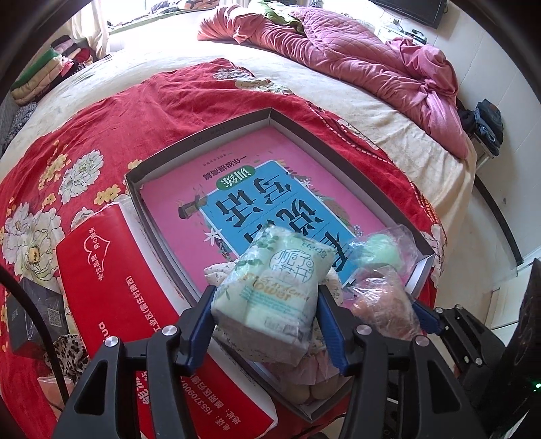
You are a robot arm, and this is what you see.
depth of the spot at [118, 306] (cm): 9
front-most of the spot at [186, 216], the spot at [240, 300]: spot at [240, 300]
estimated depth of the spot at [274, 280] (cm): 10
camera range to the spot at [146, 314] (cm): 9
range to the spot at [145, 87] (cm): 34
estimated depth of the spot at [206, 175] (cm): 23
the spot at [145, 87]–the spot at [206, 175] distance (cm): 38
Euclidean distance the spot at [118, 306] to the spot at [146, 314] (cm): 2
